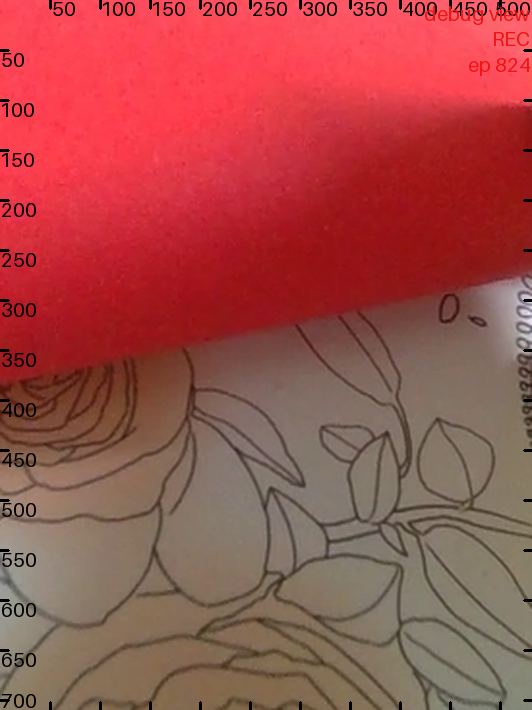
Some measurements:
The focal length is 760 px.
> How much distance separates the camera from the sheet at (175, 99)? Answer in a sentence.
In this image, the depth of the sheet at (175, 99) is roughly 0.082 metres.
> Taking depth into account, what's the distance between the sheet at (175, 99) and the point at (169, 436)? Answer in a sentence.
The actual distance between the sheet at (175, 99) and the point at (169, 436) is close to 0.037 metres.
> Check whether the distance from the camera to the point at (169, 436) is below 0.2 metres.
Yep.
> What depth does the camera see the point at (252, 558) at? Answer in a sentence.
The camera sees the point at (252, 558) at a depth of 0.073 metres.
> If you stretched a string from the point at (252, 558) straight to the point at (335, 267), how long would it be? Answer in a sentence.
The straight-line distance between the point at (252, 558) and the point at (335, 267) is 0.029 metres.
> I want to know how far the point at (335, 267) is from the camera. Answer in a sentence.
The depth at the point at (335, 267) is 0.078 metres.
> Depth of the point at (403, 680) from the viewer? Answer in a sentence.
From the lens, the point at (403, 680) is about 0.072 metres away.
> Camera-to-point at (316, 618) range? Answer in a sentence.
The range from the camera to the point at (316, 618) is 0.072 metres.
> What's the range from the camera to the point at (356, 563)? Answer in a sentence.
In camera coordinates, the point at (356, 563) has a depth of 0.075 metres.
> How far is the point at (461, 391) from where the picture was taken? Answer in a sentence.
From the viewpoint of this photo, the point at (461, 391) is 0.087 metres away.
